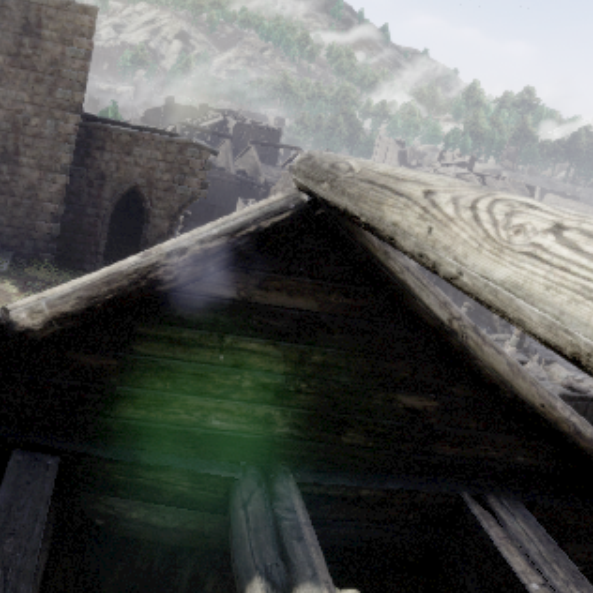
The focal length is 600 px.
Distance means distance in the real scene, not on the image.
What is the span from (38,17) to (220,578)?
20673 mm

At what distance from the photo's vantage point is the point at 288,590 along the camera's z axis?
4772mm

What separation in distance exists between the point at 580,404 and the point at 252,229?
616 inches

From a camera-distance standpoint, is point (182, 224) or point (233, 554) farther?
point (182, 224)

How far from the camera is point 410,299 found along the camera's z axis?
5.64 m

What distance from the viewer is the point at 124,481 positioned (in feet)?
17.9

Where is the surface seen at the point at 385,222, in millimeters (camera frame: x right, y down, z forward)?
(455, -412, 3269)

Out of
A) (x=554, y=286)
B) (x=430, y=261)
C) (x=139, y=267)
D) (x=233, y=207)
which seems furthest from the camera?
(x=233, y=207)

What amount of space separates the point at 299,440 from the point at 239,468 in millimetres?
601

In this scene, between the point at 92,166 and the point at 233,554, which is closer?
the point at 233,554

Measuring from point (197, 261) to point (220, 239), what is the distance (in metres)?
0.27

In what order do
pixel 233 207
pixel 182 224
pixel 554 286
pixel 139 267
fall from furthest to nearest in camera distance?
1. pixel 233 207
2. pixel 182 224
3. pixel 139 267
4. pixel 554 286

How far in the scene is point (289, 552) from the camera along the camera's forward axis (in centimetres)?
503

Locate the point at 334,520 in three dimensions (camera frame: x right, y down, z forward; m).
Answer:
(0.29, 1.98, 6.18)

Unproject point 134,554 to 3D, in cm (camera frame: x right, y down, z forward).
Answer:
(-154, 232, 595)

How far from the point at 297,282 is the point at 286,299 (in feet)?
0.59

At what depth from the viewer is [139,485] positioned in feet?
18.0

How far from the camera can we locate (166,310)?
519 centimetres

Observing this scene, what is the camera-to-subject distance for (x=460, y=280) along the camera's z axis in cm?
252

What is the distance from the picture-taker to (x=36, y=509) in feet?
14.7

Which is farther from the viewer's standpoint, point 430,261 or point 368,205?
point 368,205

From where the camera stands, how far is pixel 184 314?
5.25 metres

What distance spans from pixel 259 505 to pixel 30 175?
2036cm
